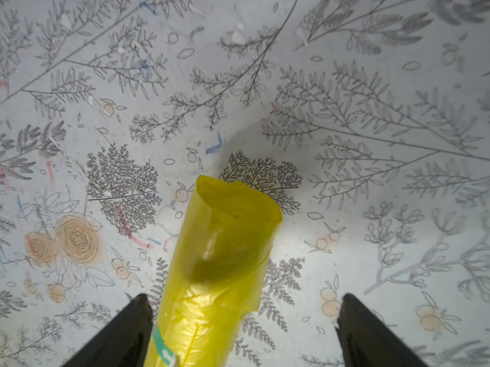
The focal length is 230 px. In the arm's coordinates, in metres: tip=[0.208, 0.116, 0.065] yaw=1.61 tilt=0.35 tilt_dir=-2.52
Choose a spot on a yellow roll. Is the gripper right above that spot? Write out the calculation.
Yellow roll: pixel (222, 255)
Spot straight below the gripper: (252, 282)
Gap right in the image ≈ -0.012 m
Gap up in the image ≈ 0.016 m
Image right, in the arm's axes = (cos(yaw), sin(yaw)) = (cos(1.61), sin(1.61)) = (-0.039, 0.999)
Image up, in the arm's axes = (-sin(yaw), cos(yaw)) = (-0.999, -0.039)
Move = gap right × image right + gap up × image up = -0.012 × (-0.039, 0.999) + 0.016 × (-0.999, -0.039) = (-0.016, -0.013) m
Goal = tip + move = (0.208, 0.116) + (-0.016, -0.013) = (0.192, 0.103) m
Length of the move = √((-0.016)² + (-0.013)²) = 0.021 m
Lined up (within 0.02 m)? 0.021 ≥ 0.02, so no
